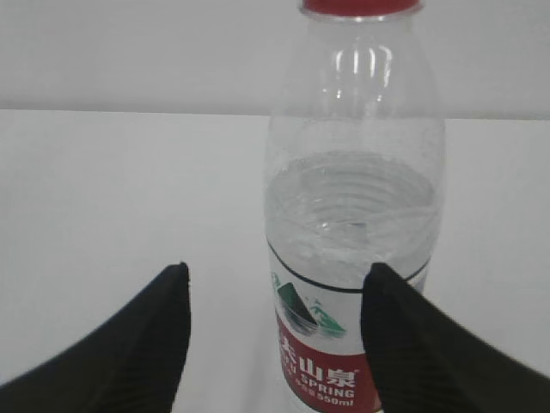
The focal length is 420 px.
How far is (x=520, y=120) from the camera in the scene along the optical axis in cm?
45.7

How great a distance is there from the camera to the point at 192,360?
258 millimetres

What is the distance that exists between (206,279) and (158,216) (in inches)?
3.52

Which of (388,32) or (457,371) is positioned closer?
(457,371)

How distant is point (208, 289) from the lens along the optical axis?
0.984 feet

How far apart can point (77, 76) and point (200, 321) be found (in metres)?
0.39

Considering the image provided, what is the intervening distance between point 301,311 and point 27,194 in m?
0.35

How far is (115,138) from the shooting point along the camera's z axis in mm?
482

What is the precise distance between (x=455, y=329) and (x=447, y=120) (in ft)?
1.40

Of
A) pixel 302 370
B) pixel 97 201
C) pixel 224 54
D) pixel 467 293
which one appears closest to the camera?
pixel 302 370

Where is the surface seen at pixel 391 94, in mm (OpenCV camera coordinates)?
(130, -110, 481)

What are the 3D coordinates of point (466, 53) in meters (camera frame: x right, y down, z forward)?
(0.196, -0.142, 0.442)

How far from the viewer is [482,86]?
462mm

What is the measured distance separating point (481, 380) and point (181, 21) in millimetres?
469

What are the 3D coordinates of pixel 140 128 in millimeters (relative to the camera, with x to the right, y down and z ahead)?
(-160, -73, 497)

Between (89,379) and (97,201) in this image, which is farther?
(97,201)

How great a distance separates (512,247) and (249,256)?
19.5 centimetres

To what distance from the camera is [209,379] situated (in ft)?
0.81

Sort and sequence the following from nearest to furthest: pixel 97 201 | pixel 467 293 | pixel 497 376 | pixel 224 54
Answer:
pixel 497 376
pixel 467 293
pixel 97 201
pixel 224 54

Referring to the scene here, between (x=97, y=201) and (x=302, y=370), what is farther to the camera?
(x=97, y=201)

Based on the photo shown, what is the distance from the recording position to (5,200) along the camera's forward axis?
0.40 m

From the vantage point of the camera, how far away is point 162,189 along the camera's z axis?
0.40 m

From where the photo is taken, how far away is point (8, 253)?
341mm
